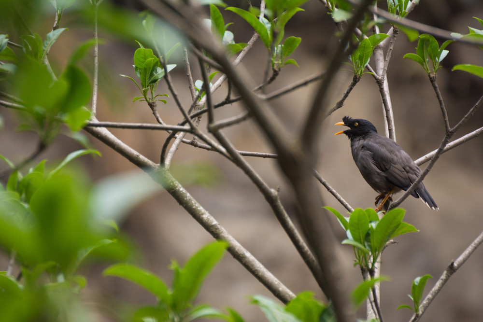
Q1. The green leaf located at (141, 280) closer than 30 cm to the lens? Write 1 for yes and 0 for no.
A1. 0

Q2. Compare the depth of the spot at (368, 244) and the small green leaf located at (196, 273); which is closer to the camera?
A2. The small green leaf located at (196, 273).

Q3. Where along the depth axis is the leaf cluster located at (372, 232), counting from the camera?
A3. About 73.6 cm.

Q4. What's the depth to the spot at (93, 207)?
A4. About 41.1 cm.

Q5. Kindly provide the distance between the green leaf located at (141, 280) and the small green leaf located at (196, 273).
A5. About 6.4 cm.

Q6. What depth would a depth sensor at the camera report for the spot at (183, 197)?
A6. About 86.4 cm.

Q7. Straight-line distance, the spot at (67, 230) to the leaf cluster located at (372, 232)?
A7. About 50.0 cm.

